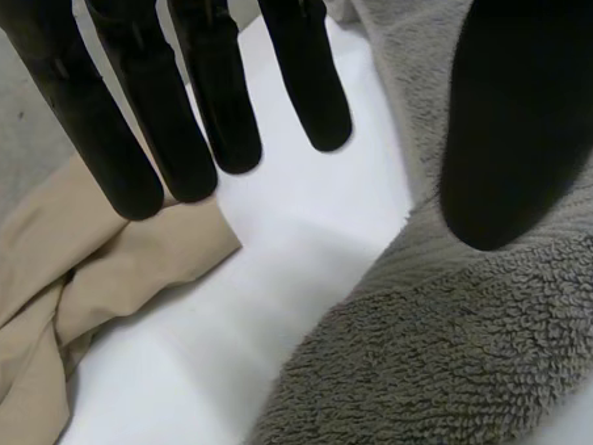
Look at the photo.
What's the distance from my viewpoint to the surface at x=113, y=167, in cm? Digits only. 12.0
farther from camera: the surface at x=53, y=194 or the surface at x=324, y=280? surface at x=53, y=194
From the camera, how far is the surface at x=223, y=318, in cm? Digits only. 25.6
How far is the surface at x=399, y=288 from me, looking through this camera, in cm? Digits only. 17.2
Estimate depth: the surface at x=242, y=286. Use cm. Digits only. 26.6
